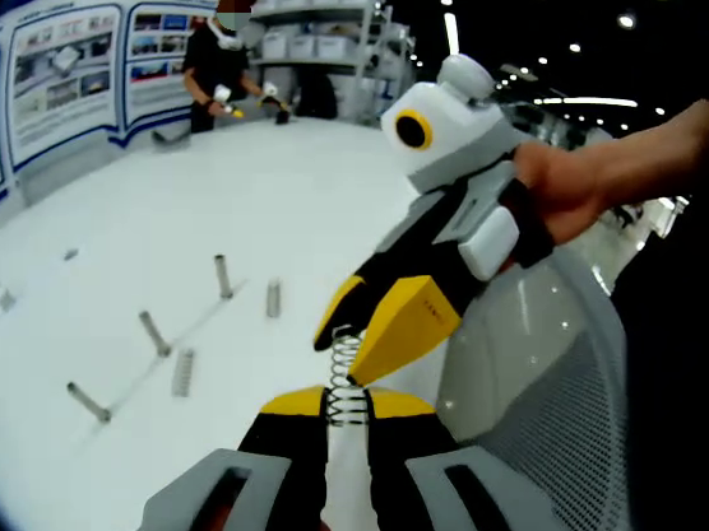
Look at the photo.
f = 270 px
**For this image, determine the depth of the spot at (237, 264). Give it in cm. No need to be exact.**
Approx. 35 cm

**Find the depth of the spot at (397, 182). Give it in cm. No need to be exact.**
Approx. 71 cm

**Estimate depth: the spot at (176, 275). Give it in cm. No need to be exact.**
Approx. 31 cm

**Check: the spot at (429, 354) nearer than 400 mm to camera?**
Yes

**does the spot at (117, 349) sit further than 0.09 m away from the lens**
Yes

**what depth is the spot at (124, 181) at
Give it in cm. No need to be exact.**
Approx. 54 cm

